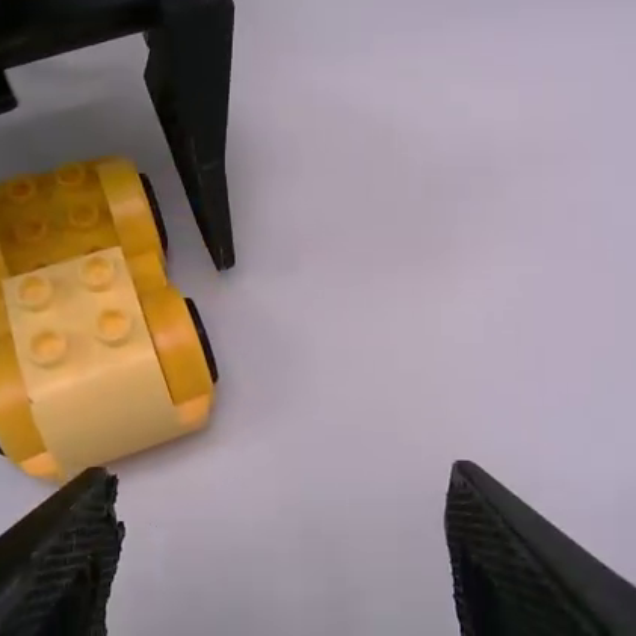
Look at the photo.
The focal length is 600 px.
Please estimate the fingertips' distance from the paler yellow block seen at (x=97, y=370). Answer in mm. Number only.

70

